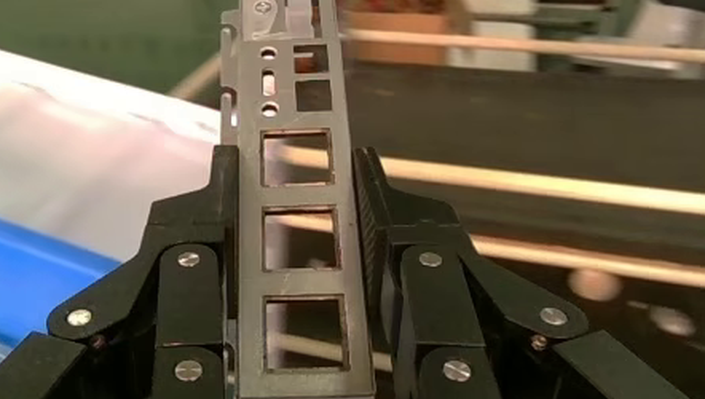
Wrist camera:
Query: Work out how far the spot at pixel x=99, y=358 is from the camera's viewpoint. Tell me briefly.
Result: Somewhere near 0.101 metres.
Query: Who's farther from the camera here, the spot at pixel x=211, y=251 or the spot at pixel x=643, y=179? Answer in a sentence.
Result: The spot at pixel x=643, y=179 is the farther one.
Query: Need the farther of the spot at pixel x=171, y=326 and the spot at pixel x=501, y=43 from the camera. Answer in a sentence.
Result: The spot at pixel x=501, y=43 is the more distant one.
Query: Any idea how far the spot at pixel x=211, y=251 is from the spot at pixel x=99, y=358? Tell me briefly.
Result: About 0.029 metres, straight-line.
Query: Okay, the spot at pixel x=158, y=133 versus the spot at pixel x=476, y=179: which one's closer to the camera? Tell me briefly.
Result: Looks like the spot at pixel x=158, y=133.
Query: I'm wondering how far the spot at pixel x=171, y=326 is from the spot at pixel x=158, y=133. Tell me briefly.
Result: Somewhere around 0.477 metres.
